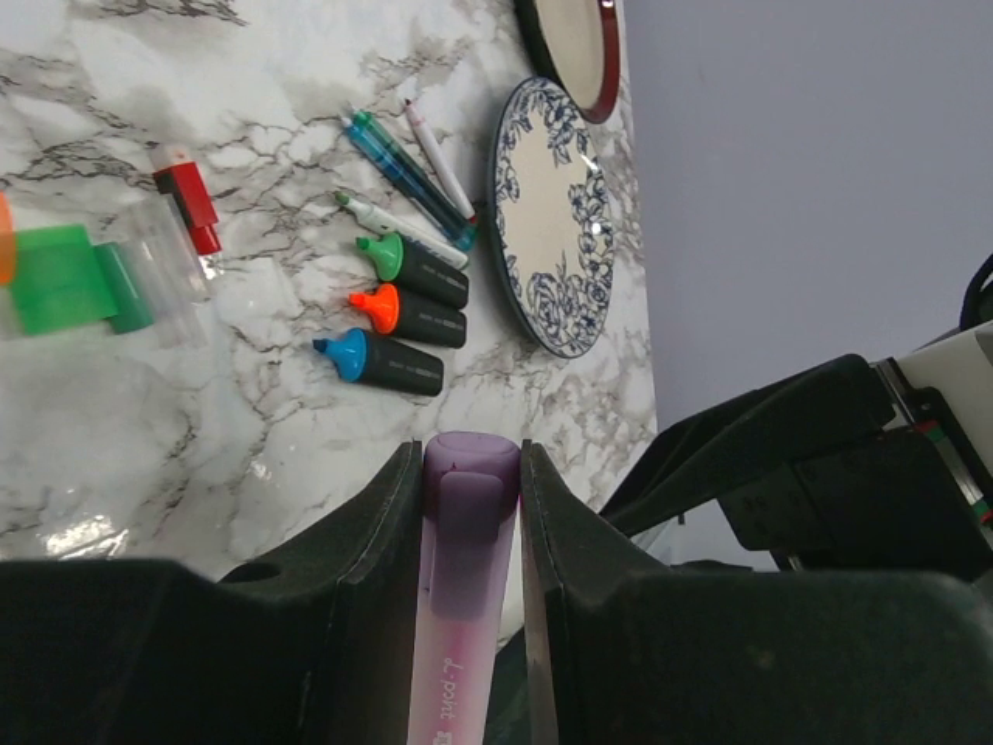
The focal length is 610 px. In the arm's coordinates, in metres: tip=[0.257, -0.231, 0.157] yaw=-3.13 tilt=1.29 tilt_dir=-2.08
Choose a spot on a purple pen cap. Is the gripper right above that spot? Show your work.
Purple pen cap: at (470, 469)
Where the gripper would land: (148, 453)
Error right in the image ≈ -0.011 m, ignoring height (the point only appears right of the landing spot because of the viewpoint)
Error up in the image ≈ -0.003 m
Image right, in the arm's axes = (cos(yaw), sin(yaw)) = (cos(-3.13), sin(-3.13)) = (-1.000, -0.012)
Image up, in the arm's axes = (-sin(yaw), cos(yaw)) = (0.012, -1.000)
Move = error right × image right + error up × image up = -0.011 × (-1.000, -0.012) + (-0.003) × (0.012, -1.000) = (0.011, 0.003) m
Target = tip + move = (0.257, -0.231) + (0.011, 0.003) = (0.268, -0.228) m
Length of the move = √(0.011² + 0.003²) = 0.011 m
Lined up (within 0.02 m)? 0.011 < 0.02, so yes
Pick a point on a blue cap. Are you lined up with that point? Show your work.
Blue cap: at (346, 353)
Where the gripper would land: (148, 453)
Error right in the image ≈ 0.084 m
Error up in the image ≈ 0.047 m
Image right, in the arm's axes = (cos(yaw), sin(yaw)) = (cos(-3.13), sin(-3.13)) = (-1.000, -0.012)
Image up, in the arm's axes = (-sin(yaw), cos(yaw)) = (0.012, -1.000)
Move = error right × image right + error up × image up = 0.084 × (-1.000, -0.012) + 0.047 × (0.012, -1.000) = (-0.083, -0.048) m
Target = tip + move = (0.257, -0.231) + (-0.083, -0.048) = (0.174, -0.279) m
Length of the move = √((-0.083)² + (-0.048)²) = 0.096 m
Lined up (within 0.02 m)? 0.096 ≥ 0.02, so no
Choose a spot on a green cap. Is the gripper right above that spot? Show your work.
Green cap: at (384, 252)
Where the gripper would land: (148, 453)
Error right in the image ≈ 0.106 m
Error up in the image ≈ 0.103 m
Image right, in the arm's axes = (cos(yaw), sin(yaw)) = (cos(-3.13), sin(-3.13)) = (-1.000, -0.012)
Image up, in the arm's axes = (-sin(yaw), cos(yaw)) = (0.012, -1.000)
Move = error right × image right + error up × image up = 0.106 × (-1.000, -0.012) + 0.103 × (0.012, -1.000) = (-0.105, -0.104) m
Target = tip + move = (0.257, -0.231) + (-0.105, -0.104) = (0.152, -0.335) m
Length of the move = √((-0.105)² + (-0.104)²) = 0.148 m
Lined up (within 0.02 m)? 0.148 ≥ 0.02, so no
